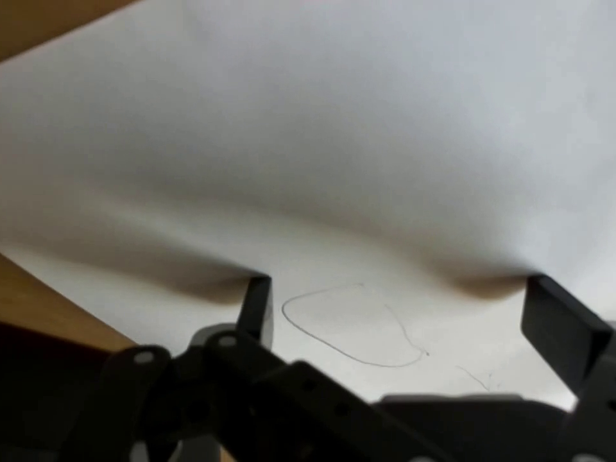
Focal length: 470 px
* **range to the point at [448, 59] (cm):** 9.6
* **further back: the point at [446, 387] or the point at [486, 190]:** point at [446, 387]
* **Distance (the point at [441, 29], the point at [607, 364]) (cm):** 7.6
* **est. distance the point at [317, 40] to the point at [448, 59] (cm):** 2.7
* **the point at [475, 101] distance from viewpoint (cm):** 10.4
